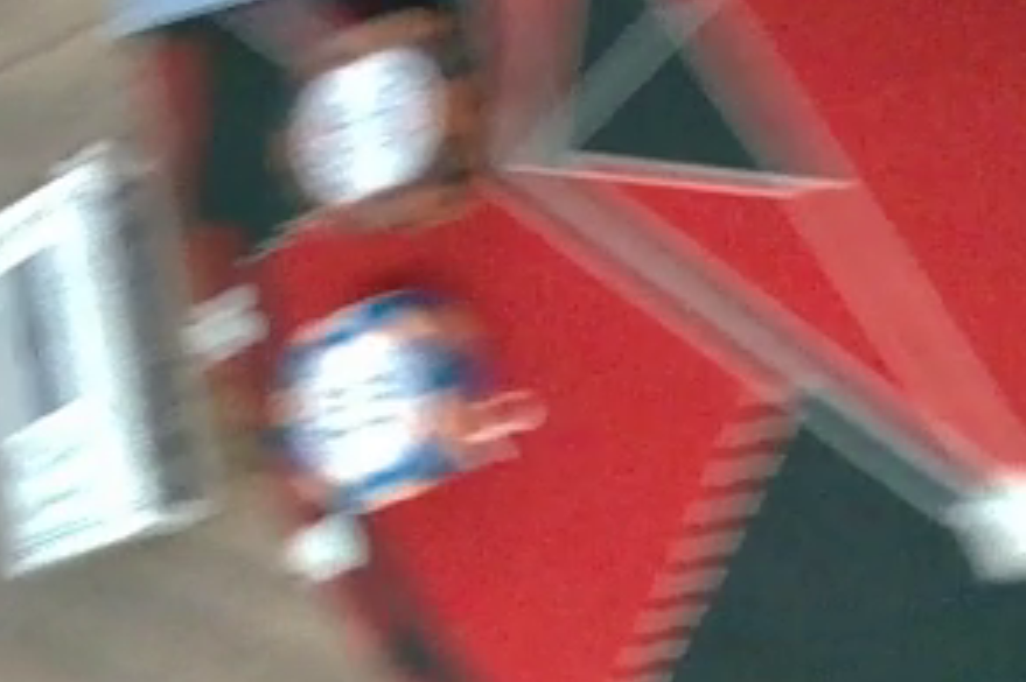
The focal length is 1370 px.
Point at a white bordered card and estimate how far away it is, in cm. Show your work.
Position in the image: (68, 306)
Endpoints: (47, 183), (115, 544)
Span in pixels = √((115 − 47)² + (544 − 183)²) = 367 px
True span ≈ 9.1 cm
Distance = focal length × true span / span in pixels = 1370 × 9.1 / 367 = 34.0 cm
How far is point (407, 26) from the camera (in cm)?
24.8
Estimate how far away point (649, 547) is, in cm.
24.3
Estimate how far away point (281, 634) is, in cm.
31.9
